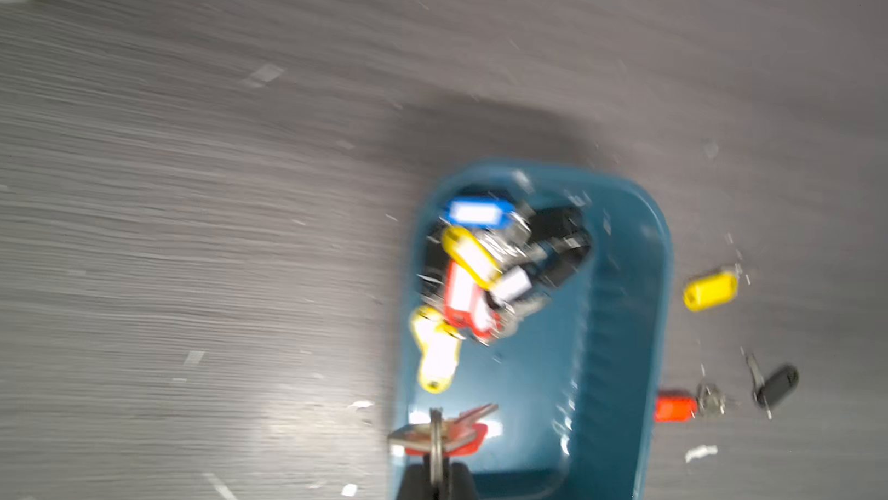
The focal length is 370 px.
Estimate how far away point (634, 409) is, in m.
0.240
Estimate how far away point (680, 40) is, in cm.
28.6
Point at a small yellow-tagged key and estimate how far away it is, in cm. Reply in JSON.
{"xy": [460, 244], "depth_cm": 24.8}
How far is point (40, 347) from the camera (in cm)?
22.2
